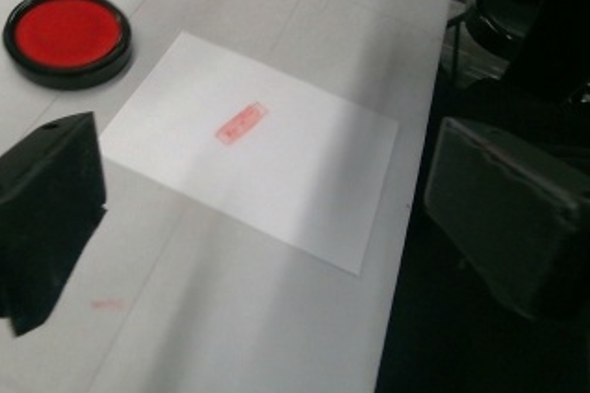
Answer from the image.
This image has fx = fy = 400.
A ruler laid along the white paper sheet near (227,130) would read about 147 millimetres.
A string stretched from the stamp near (251,114) to the white paper sheet near (227,130) would measure 19 millimetres.
